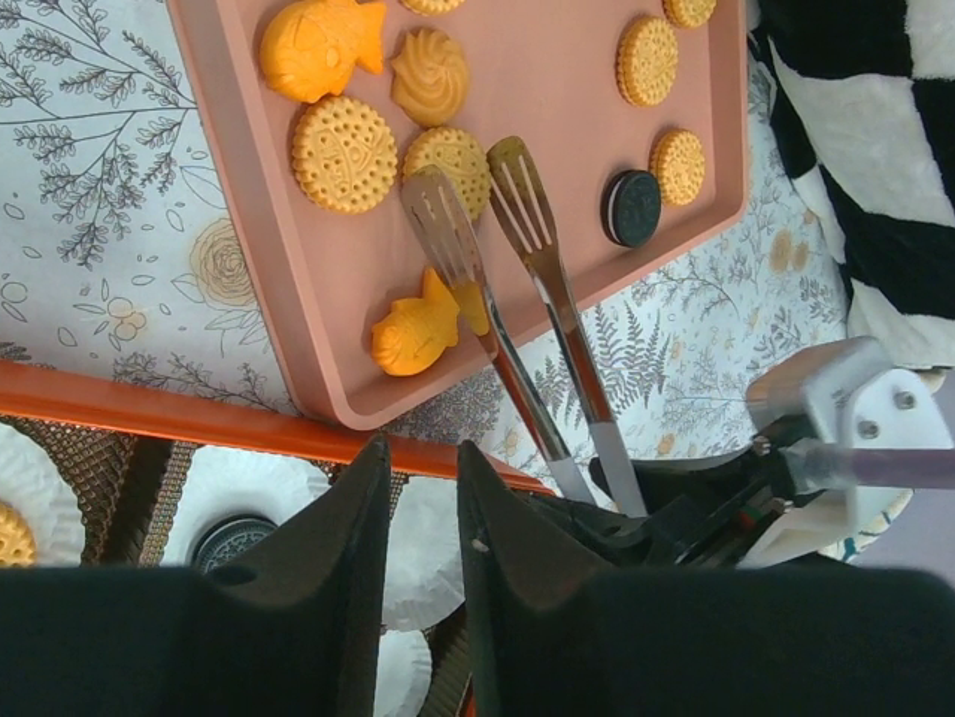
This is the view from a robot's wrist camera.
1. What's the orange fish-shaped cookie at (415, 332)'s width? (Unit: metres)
0.034 m.
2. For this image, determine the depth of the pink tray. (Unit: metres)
0.290 m.
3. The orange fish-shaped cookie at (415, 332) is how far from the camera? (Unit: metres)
0.303 m.
